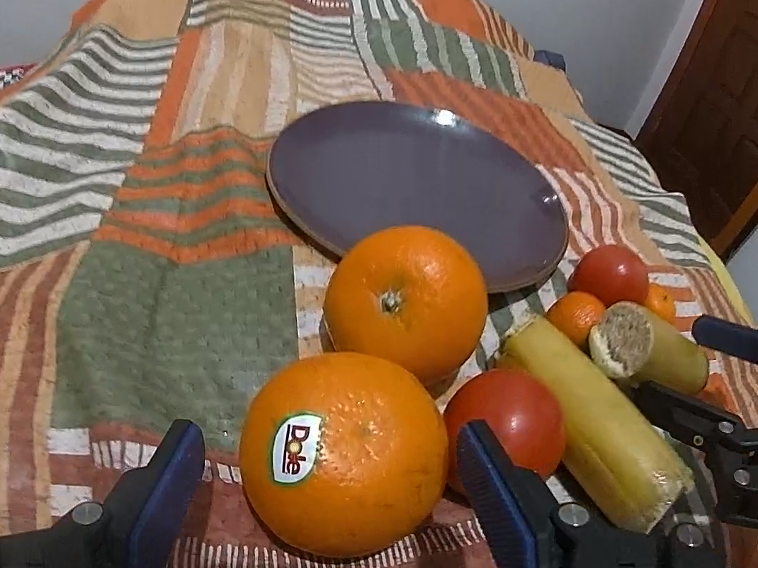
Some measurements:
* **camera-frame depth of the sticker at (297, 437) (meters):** 0.11
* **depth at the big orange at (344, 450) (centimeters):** 11
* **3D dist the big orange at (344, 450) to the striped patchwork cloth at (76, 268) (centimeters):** 15
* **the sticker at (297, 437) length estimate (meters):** 0.02
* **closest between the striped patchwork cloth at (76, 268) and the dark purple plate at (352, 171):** striped patchwork cloth
